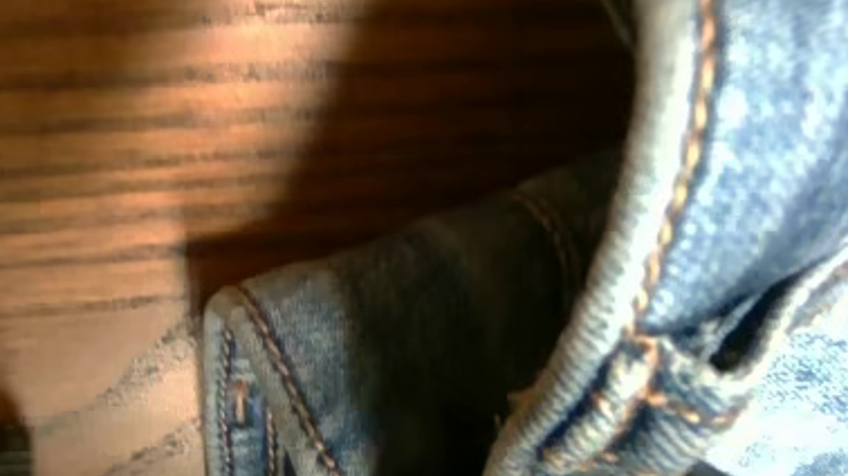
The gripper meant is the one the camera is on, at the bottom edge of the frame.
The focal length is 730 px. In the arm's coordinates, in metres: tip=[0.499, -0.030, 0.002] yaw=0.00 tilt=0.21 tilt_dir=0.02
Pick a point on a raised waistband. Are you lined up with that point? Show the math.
Raised waistband: at (653, 138)
Going straight down, the gripper lands at: (323, 464)
Gap right in the picture ≈ 0.026 m
Gap up in the picture ≈ 0.049 m
Picture right, in the arm's axes = (cos(yaw), sin(yaw)) = (cos(0.00), sin(0.00)) = (1.000, 0.000)
Picture up, in the arm's axes = (-sin(yaw), cos(yaw)) = (0.000, 1.000)
Move = gap right × picture right + gap up × picture up = 0.026 × (1.000, 0.000) + 0.049 × (0.000, 1.000) = (0.026, 0.049) m
Goal = tip + move = (0.499, -0.030) + (0.026, 0.049) = (0.525, 0.019) m
Distance to move = √(0.026² + 0.049²) = 0.055 m
Lined up (within 0.02 m)? 0.055 ≥ 0.02, so no
